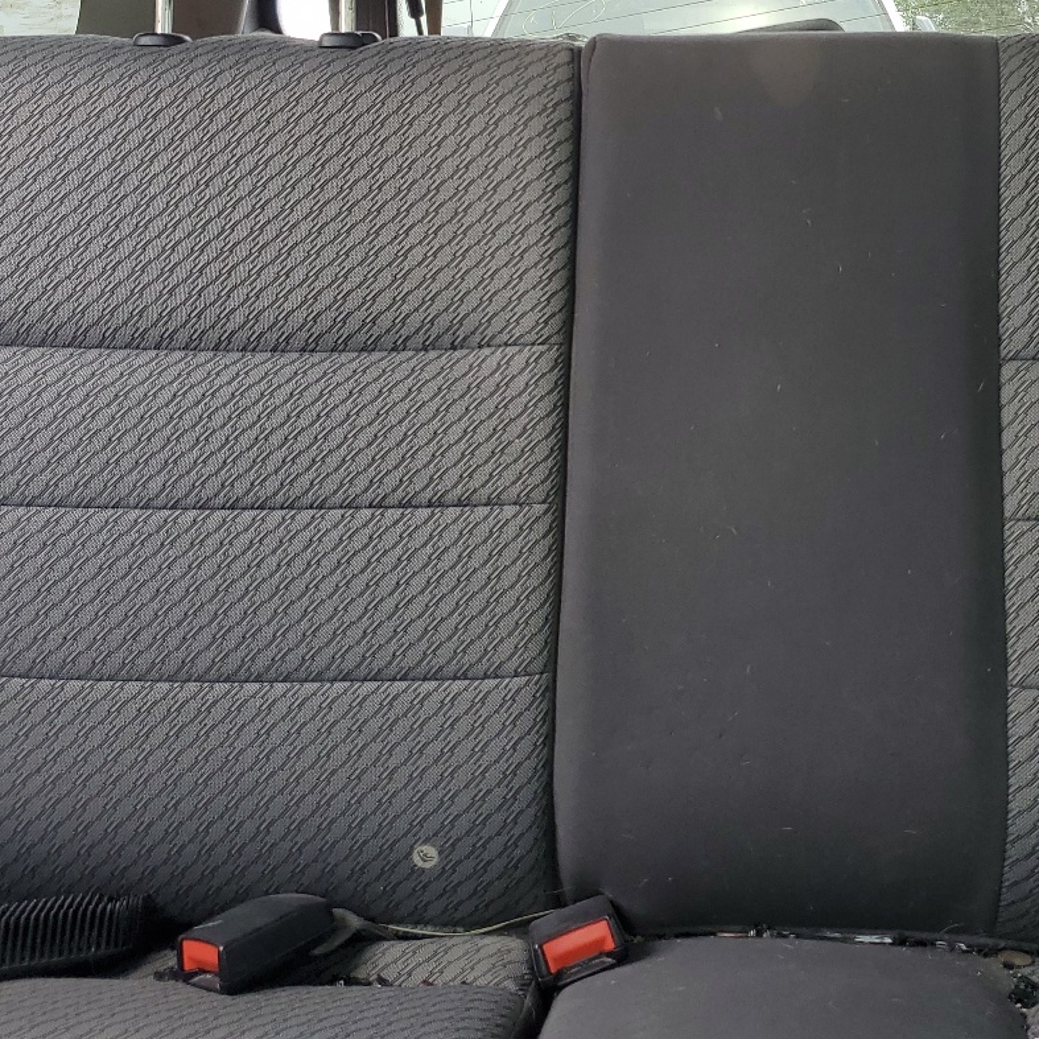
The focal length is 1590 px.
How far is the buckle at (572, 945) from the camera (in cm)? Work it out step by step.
Opposite edges: (533, 969), (625, 933)
True span ≈ 5.5 cm
Apparent span = √((625 − 533)² + (969 − 933)²) = 99 px
Depth = focal length × true span / apparent span = 1590 × 5.5 / 99 = 88.3 cm
